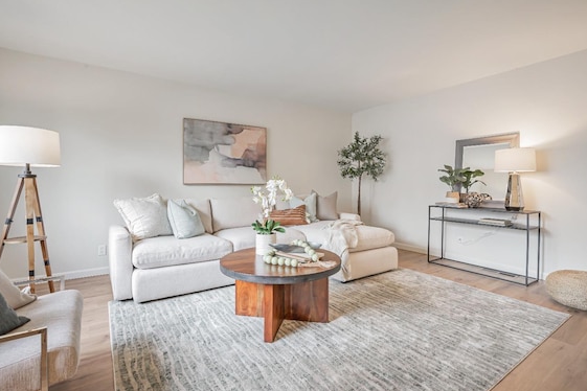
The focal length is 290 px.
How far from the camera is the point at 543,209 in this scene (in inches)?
127

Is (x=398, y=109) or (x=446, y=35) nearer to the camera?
(x=446, y=35)

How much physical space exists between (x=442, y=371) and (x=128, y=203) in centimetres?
307

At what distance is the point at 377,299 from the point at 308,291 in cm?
80

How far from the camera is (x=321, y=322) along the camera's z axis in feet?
7.36

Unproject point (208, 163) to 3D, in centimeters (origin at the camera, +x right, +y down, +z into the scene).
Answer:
(-120, -46, 412)

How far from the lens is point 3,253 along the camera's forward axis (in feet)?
9.97

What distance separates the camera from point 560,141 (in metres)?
3.06

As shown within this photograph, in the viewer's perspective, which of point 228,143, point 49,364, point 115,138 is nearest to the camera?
point 49,364

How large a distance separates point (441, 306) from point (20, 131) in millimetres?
3688

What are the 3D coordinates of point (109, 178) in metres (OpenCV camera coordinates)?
(-2.18, -0.21, 3.48)

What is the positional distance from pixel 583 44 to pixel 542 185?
1.47 metres

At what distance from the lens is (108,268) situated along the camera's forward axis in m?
3.55

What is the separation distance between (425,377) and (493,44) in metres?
3.00

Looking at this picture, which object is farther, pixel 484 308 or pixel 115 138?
pixel 115 138

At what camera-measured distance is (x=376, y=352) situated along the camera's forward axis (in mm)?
1842

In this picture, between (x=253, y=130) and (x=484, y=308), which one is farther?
(x=253, y=130)

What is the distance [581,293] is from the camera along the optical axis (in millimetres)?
2388

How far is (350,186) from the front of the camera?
5713mm

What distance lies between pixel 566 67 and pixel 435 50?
149 centimetres

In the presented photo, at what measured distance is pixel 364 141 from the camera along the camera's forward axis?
499 cm

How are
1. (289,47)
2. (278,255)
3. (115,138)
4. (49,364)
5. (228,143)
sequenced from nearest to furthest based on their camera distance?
(49,364) → (278,255) → (289,47) → (115,138) → (228,143)

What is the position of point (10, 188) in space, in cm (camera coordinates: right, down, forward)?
(-291, -8, 305)
